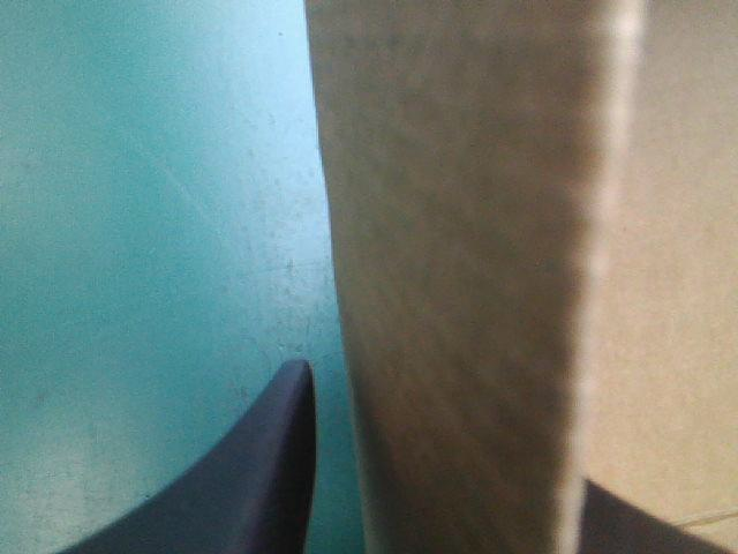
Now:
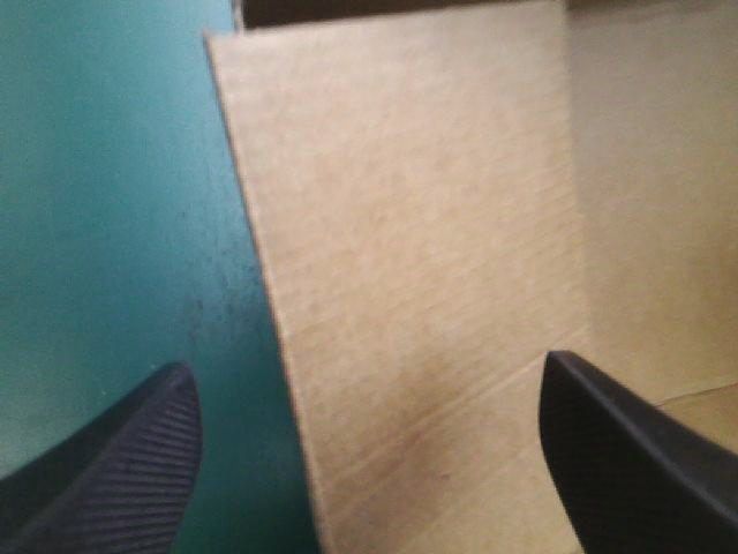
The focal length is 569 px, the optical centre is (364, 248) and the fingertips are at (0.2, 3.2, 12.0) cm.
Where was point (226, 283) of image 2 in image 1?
[273, 362]
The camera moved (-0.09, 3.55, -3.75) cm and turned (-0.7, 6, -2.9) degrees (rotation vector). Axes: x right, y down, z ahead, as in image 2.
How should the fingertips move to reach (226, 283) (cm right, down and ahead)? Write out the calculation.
In image 1: (273, 362)
Lens distortion: small
Corrected for the turn = (273, 362) rotated by (0.7, -6, 2.9) degrees = (205, 351)
Shift in y = 351 - 283 = 68 px
Pixels from centre = 351 - 248 = 103 px
Depth = (focal length * move down - pixels from centre * move ahead) / shift = (569 * 3.55 - 103 * (-3.75)) / 68 = (2019.95 - (-386.25)) / 68 = 2406.2 / 68 = 35.4 cm
Right of the camera = (x - centre x) * depth / focal length = (226 - 364) * 35.4 / 569 = -8.6 cm
Down from the camera = (y - centre y) * depth / focal length = (283 - 248) * 35.4 / 569 = 2.2 cm
From the fingertips = (right, down, depth) - fingertips = (-8.6, 2.2, 35.4) - (0.2, 3.2, 12.0) = (-8.8, -1.0, 23.4) cm
Would the fingertips close on that exact spot? no
